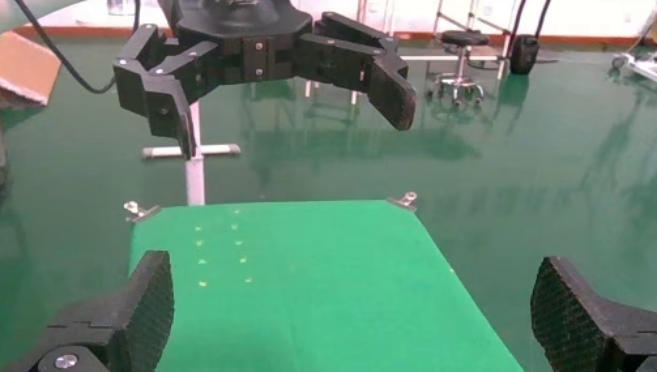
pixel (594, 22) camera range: 5.18 m
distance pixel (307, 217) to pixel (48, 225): 1.44 m
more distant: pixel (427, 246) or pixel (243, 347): pixel (427, 246)
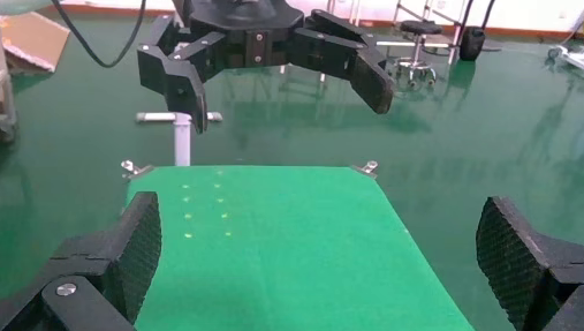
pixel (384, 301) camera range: 0.87 m
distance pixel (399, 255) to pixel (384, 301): 0.14 m
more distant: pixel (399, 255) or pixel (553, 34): pixel (553, 34)
